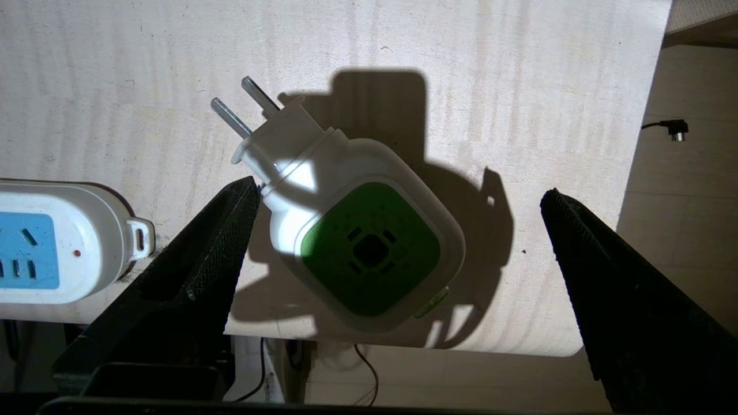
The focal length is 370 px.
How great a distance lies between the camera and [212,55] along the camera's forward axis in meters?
0.184

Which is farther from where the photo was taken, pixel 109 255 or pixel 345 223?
pixel 109 255

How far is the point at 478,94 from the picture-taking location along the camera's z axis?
19.1 cm

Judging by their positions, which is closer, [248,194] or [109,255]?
[248,194]

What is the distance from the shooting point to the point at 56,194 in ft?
0.559

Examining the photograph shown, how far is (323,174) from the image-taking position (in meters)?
0.117

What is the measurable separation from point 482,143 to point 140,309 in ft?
0.563

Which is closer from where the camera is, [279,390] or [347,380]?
[279,390]

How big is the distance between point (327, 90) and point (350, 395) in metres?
1.195

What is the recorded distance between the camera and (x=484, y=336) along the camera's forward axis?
22.5cm

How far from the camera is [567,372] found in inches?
47.02

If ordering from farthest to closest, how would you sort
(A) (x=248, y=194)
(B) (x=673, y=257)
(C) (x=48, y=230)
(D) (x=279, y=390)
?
(B) (x=673, y=257), (D) (x=279, y=390), (C) (x=48, y=230), (A) (x=248, y=194)

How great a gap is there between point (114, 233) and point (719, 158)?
139.2 cm

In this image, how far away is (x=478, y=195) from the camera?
20.3cm

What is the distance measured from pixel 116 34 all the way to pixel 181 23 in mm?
32

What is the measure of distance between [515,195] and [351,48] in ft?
0.379

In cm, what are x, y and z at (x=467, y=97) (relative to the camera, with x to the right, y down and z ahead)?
(5.1, -5.7, 19.1)

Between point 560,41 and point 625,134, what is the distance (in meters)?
0.061

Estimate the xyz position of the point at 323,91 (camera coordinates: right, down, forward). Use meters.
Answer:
(-0.022, -0.059, 0.189)

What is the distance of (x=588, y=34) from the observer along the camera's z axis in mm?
185

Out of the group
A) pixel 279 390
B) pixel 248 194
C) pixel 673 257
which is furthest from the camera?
pixel 673 257

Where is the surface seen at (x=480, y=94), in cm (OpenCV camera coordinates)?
(5.8, -5.9, 19.1)

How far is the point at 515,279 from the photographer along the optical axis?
215mm
